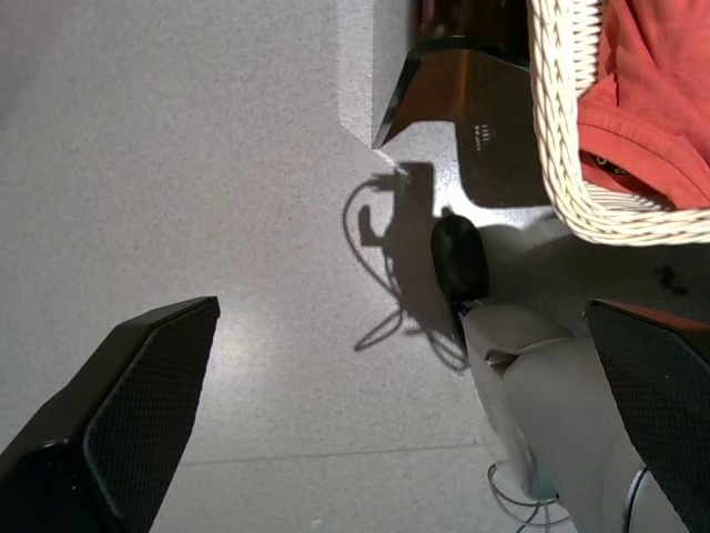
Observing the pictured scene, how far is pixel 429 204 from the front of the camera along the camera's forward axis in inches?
20.98

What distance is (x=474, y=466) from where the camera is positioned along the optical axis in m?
0.56

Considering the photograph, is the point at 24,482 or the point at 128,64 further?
the point at 128,64

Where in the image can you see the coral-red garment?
(653, 100)

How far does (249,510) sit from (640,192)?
0.62m

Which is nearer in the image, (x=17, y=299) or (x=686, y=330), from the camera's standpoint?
(x=686, y=330)

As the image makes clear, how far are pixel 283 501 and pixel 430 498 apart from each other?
0.20 metres

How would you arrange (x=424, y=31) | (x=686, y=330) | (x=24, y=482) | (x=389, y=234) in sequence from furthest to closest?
(x=389, y=234) → (x=424, y=31) → (x=686, y=330) → (x=24, y=482)

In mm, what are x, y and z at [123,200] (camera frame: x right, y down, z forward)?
(-312, -100, 593)

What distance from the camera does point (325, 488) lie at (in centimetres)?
58.7

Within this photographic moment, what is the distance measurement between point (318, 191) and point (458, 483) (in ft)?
1.38

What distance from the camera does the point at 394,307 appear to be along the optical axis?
21.71 inches

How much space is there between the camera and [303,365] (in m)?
0.58

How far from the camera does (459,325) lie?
0.55m

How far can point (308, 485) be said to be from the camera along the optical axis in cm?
59.2

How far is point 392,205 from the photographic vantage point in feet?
1.77

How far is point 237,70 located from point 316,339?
359 mm

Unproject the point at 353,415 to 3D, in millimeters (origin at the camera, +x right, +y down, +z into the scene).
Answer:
(3, 188, 573)
